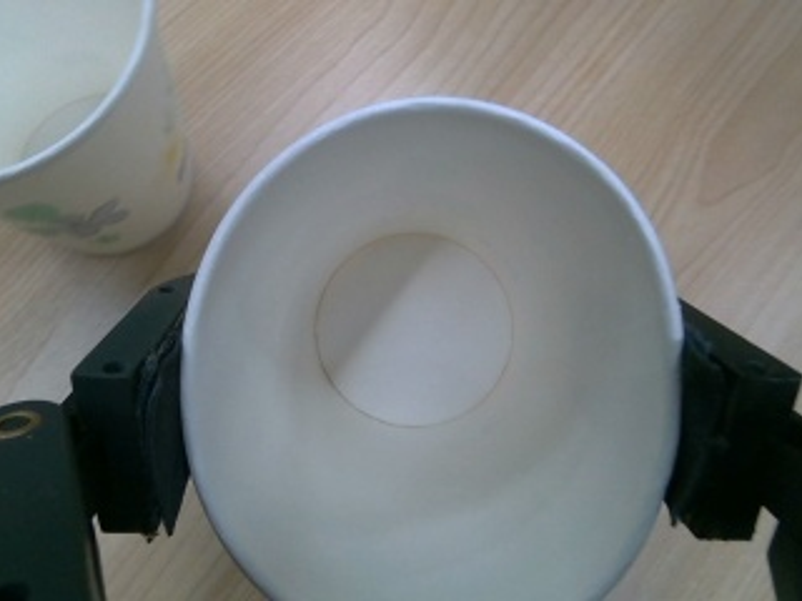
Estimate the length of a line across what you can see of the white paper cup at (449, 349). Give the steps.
Real span ≈ 7.0 cm
Edges: (184, 349), (677, 349)
Apparent span = 677 − 184 = 493 px
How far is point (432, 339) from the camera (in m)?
0.138
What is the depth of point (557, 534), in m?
0.082
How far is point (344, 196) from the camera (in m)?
0.096
